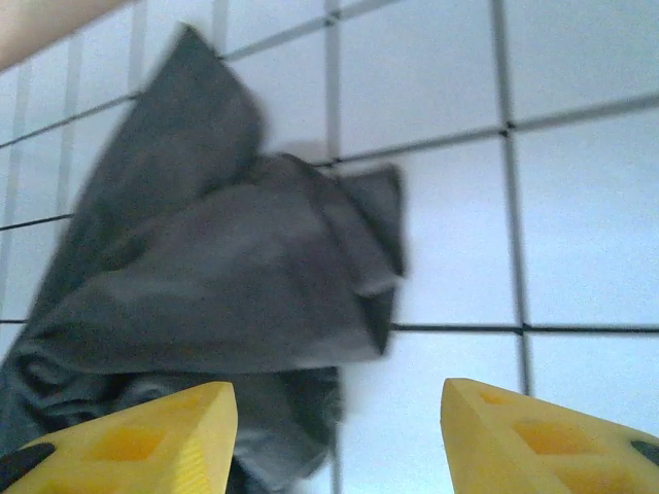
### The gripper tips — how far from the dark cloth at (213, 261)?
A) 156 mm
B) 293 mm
A) 156 mm

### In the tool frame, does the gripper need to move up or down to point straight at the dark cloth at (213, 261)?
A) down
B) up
A) down

